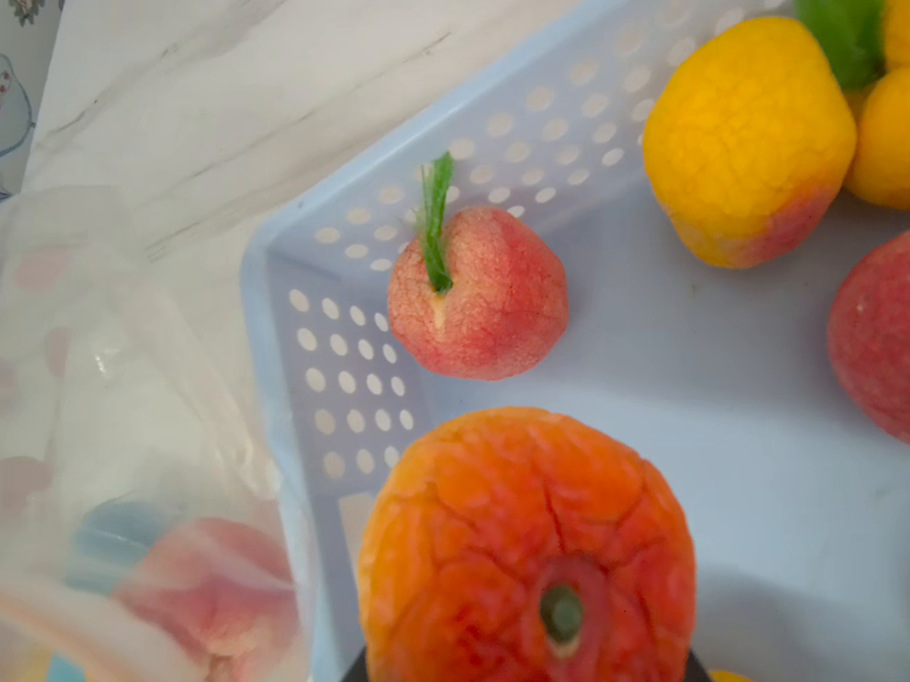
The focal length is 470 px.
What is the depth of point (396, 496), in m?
0.068
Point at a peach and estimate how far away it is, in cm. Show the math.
Pixel: (527, 591)
Edges: (361, 610), (695, 610)
Size in the image = 695 - 361 = 334 px
True size ≈ 4.6 cm
Depth = focal length · true size / size in the image = 470 · 4.6 / 334 = 6.5 cm
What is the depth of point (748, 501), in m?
0.167
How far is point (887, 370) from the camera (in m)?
0.125
